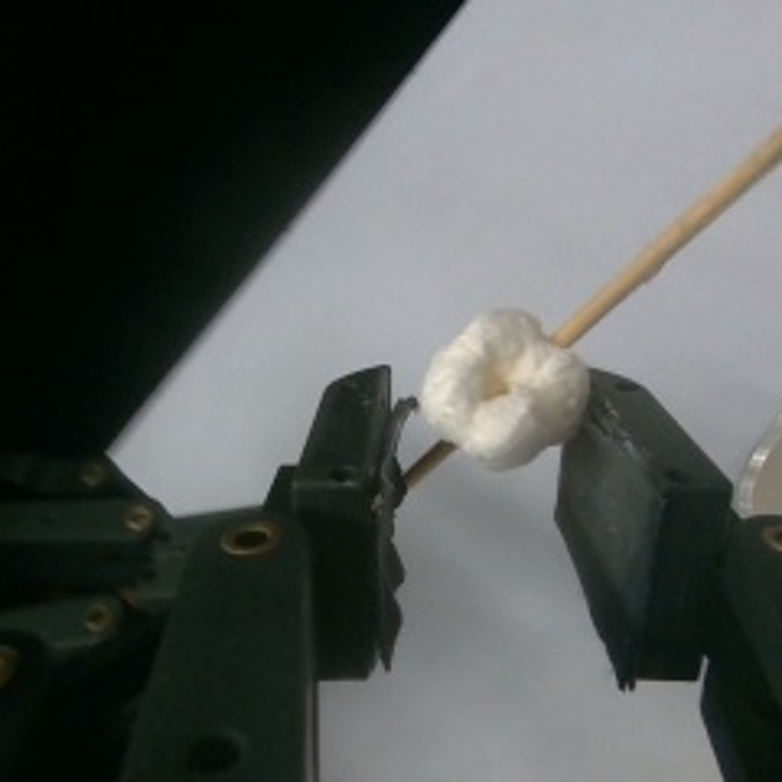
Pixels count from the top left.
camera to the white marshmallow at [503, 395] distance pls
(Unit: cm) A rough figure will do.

roughly 9 centimetres

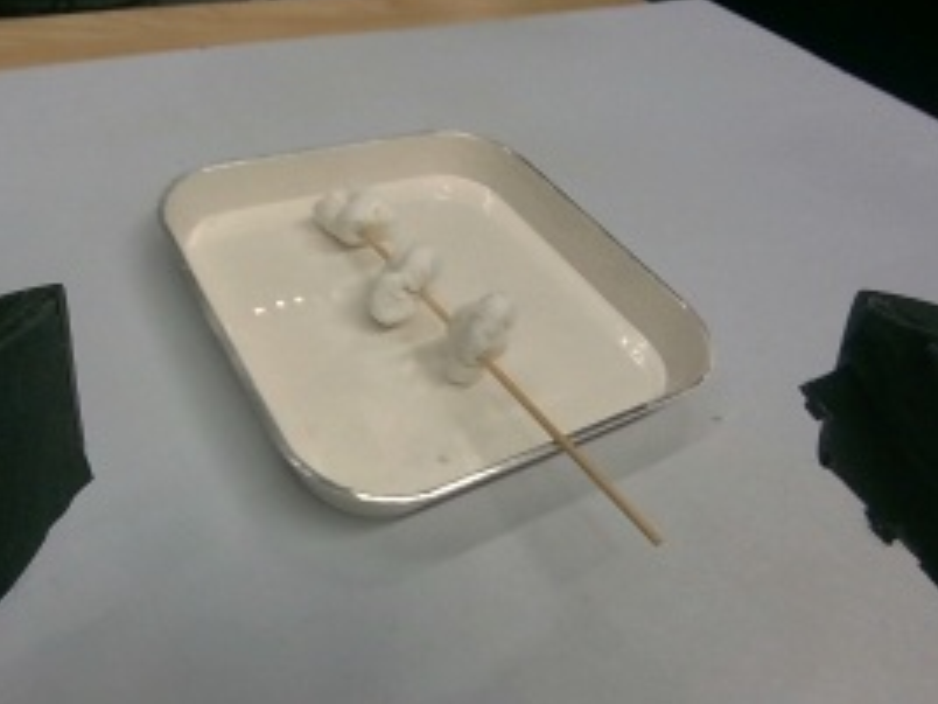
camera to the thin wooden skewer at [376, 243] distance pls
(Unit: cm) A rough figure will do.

roughly 27 centimetres

